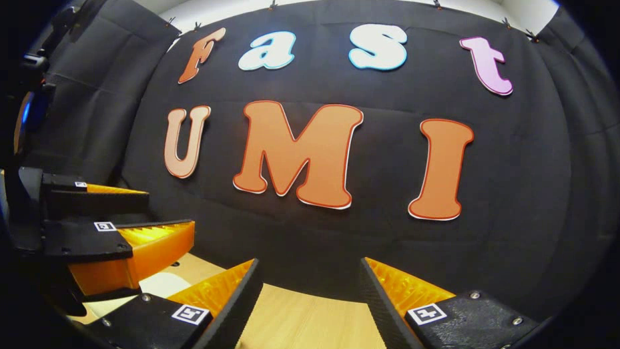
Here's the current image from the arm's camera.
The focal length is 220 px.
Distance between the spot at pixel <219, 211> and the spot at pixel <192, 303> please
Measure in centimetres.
The distance of the spot at pixel <219, 211> from the spot at pixel <192, 303> is about 62.4 cm.
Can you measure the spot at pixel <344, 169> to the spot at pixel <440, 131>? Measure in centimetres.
The direct distance between the spot at pixel <344, 169> and the spot at pixel <440, 131> works out to 27.5 cm.
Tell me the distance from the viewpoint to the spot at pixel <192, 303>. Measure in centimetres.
The camera's distance to the spot at pixel <192, 303> comes out to 7.7 cm.
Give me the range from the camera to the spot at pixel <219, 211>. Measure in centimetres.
Seen from the camera, the spot at pixel <219, 211> lies at a depth of 65.3 cm.
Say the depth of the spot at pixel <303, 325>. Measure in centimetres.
The range from the camera to the spot at pixel <303, 325> is 45.9 cm.
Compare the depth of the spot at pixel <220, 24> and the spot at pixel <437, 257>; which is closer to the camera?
Of the spot at pixel <437, 257> and the spot at pixel <220, 24>, the one nearer the lens is the spot at pixel <437, 257>.
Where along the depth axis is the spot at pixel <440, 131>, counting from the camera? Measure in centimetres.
The camera sees the spot at pixel <440, 131> at a depth of 47.9 cm.
